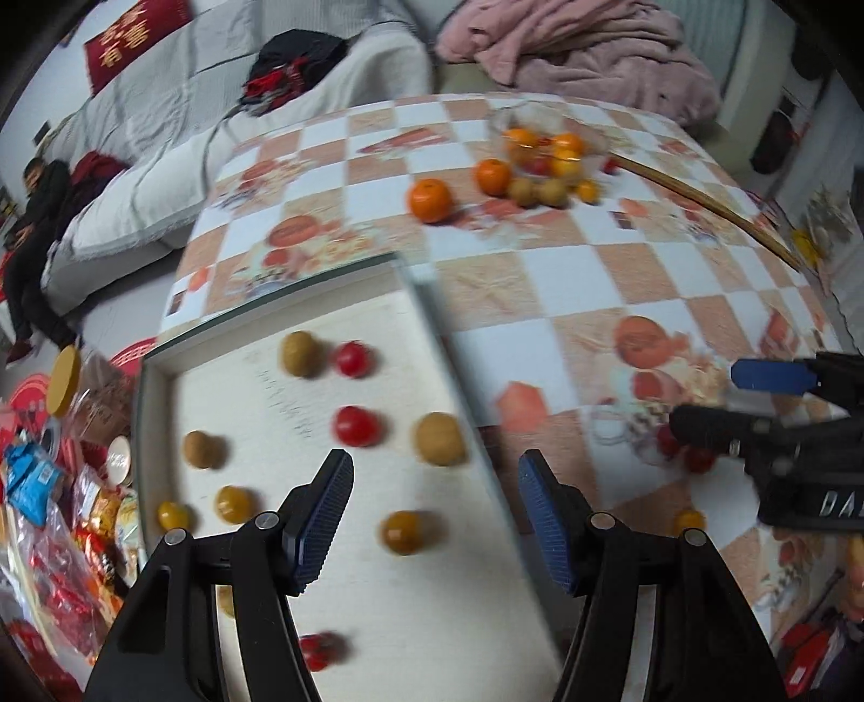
Query: Quick check: the red tomato near column 355, row 425 wider than 5 centimetres?
(1) Yes (2) No
Result: 2
Query: Checking: how far is the white tray near column 448, row 622 from the red tomato near column 355, row 425?
(1) 49.0 centimetres (2) 100.4 centimetres (3) 23.9 centimetres (4) 11.7 centimetres
Result: 4
